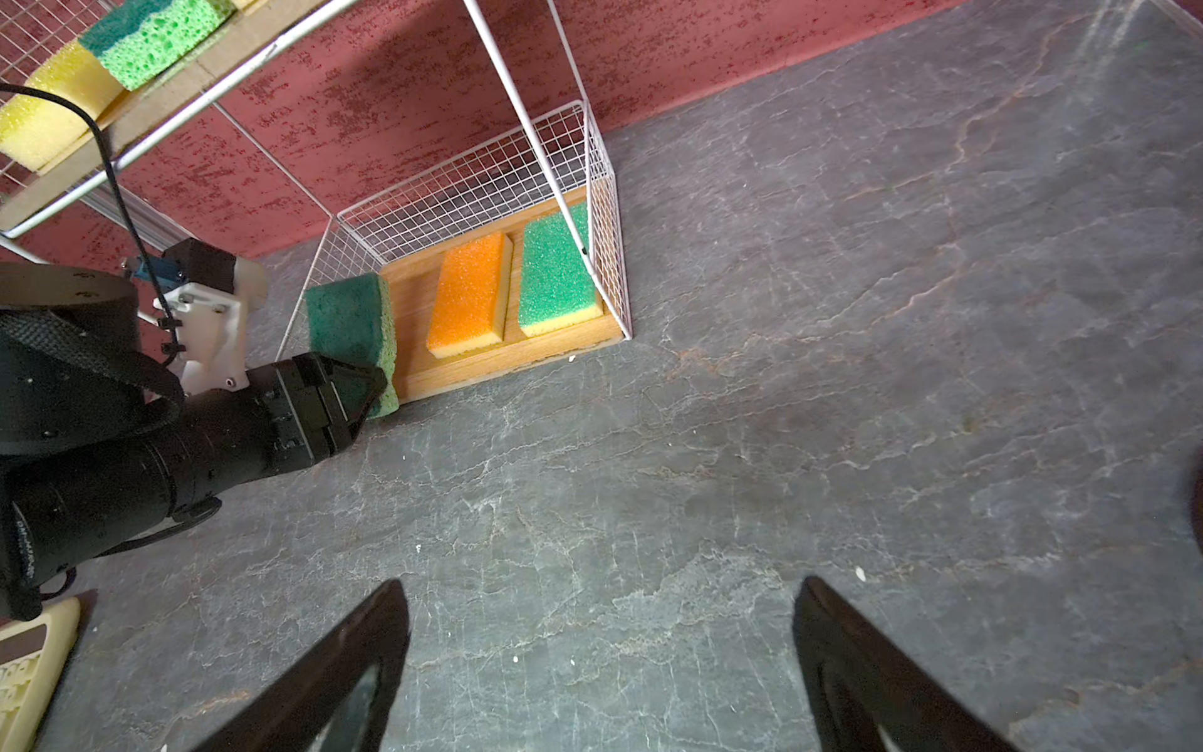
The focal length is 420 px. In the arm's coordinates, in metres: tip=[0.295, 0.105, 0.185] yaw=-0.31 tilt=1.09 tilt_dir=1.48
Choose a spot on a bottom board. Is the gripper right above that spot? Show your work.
Bottom board: pixel (423, 377)
Where the gripper would land: (712, 638)
Offset right in the image ≈ -0.224 m
Offset up in the image ≈ 0.196 m
Image right, in the arm's axes = (cos(yaw), sin(yaw)) = (cos(-0.31), sin(-0.31)) = (0.952, -0.305)
Image up, in the arm's axes = (-sin(yaw), cos(yaw)) = (0.305, 0.952)
Move = offset right × image right + offset up × image up = -0.224 × (0.952, -0.305) + 0.196 × (0.305, 0.952) = (-0.153, 0.255) m
Target = tip + move = (0.295, 0.105) + (-0.153, 0.255) = (0.142, 0.360) m
Distance to move = √((-0.153)² + 0.255²) = 0.297 m
Lined up (within 0.02 m)? 0.297 ≥ 0.02, so no
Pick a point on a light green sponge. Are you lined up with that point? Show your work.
Light green sponge: pixel (557, 301)
Where the gripper would land: (712, 638)
Offset right in the image ≈ -0.082 m
Offset up in the image ≈ 0.219 m
Image right, in the arm's axes = (cos(yaw), sin(yaw)) = (cos(-0.31), sin(-0.31)) = (0.952, -0.305)
Image up, in the arm's axes = (-sin(yaw), cos(yaw)) = (0.305, 0.952)
Move = offset right × image right + offset up × image up = -0.082 × (0.952, -0.305) + 0.219 × (0.305, 0.952) = (-0.011, 0.233) m
Target = tip + move = (0.295, 0.105) + (-0.011, 0.233) = (0.284, 0.338) m
Distance to move = √((-0.011)² + 0.233²) = 0.233 m
Lined up (within 0.02 m)? 0.233 ≥ 0.02, so no
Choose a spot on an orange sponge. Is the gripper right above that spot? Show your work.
Orange sponge: pixel (473, 277)
Where the gripper would land: (712, 638)
Offset right in the image ≈ -0.169 m
Offset up in the image ≈ 0.273 m
Image right, in the arm's axes = (cos(yaw), sin(yaw)) = (cos(-0.31), sin(-0.31)) = (0.952, -0.305)
Image up, in the arm's axes = (-sin(yaw), cos(yaw)) = (0.305, 0.952)
Move = offset right × image right + offset up × image up = -0.169 × (0.952, -0.305) + 0.273 × (0.305, 0.952) = (-0.078, 0.311) m
Target = tip + move = (0.295, 0.105) + (-0.078, 0.311) = (0.217, 0.416) m
Distance to move = √((-0.078)² + 0.311²) = 0.321 m
Lined up (within 0.02 m)? 0.321 ≥ 0.02, so no
